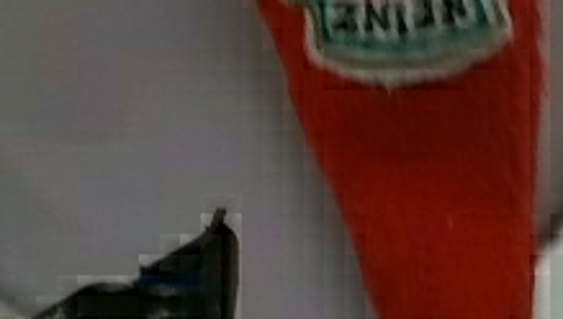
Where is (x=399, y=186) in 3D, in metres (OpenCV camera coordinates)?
(0.031, 0.007, 0.208)

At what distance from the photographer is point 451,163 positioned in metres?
0.20

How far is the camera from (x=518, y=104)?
20.0 centimetres

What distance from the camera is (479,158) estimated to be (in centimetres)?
20.3

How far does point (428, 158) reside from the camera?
205 mm

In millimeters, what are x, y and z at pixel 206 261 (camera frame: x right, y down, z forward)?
(-13, 17, 136)

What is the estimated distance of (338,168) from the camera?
0.698 ft

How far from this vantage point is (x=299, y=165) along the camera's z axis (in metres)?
0.23

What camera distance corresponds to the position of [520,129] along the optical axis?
201mm

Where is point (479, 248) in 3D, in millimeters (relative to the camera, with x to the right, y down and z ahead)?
(50, 22, 205)

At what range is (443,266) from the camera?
0.679 feet

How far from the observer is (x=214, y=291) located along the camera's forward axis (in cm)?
12.6
